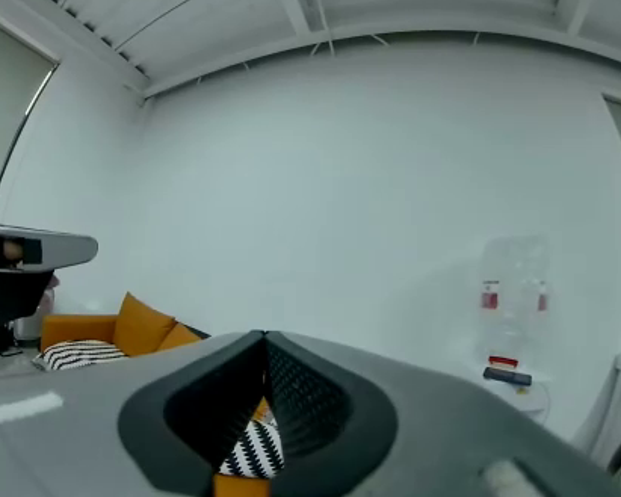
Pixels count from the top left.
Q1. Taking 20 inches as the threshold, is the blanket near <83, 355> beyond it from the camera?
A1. yes

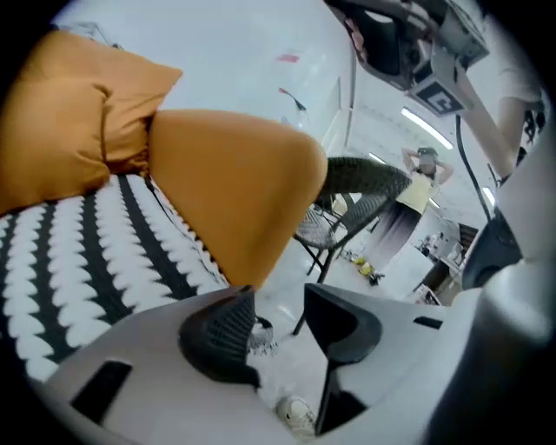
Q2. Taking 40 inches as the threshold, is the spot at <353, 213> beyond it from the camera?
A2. no

